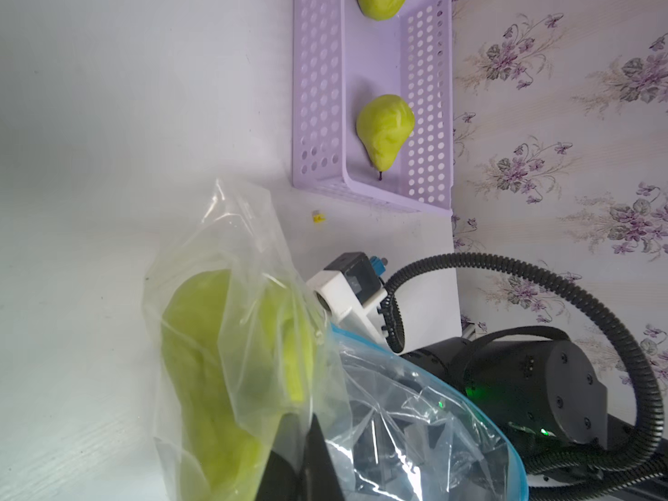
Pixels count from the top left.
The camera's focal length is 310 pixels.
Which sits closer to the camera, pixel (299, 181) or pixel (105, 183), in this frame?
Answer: pixel (105, 183)
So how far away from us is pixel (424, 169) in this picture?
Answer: approx. 0.496 meters
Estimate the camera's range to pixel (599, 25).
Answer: approx. 0.570 meters
